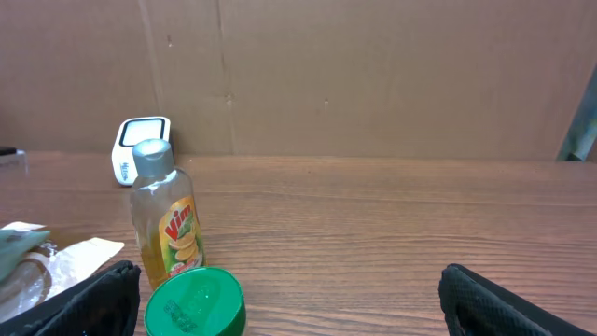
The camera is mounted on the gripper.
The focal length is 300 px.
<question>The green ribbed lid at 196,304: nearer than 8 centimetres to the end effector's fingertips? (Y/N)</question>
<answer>N</answer>
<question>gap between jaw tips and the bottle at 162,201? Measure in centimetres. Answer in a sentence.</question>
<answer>The bottle at 162,201 is located 20.3 centimetres from the end effector's fingertips.</answer>
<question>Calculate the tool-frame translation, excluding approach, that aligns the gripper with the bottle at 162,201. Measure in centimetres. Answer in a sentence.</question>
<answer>The in-plane displacement from the gripper axis to the bottle at 162,201 amounts to 11.6 centimetres left and 6.5 centimetres down.</answer>
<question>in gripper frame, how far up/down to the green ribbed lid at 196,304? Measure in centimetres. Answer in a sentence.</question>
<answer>The TCP, moving up or down in gripper coordinates to center on the green ribbed lid at 196,304, needs to go 10.1 centimetres down.</answer>
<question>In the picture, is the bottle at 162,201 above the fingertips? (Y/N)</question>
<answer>Y.</answer>
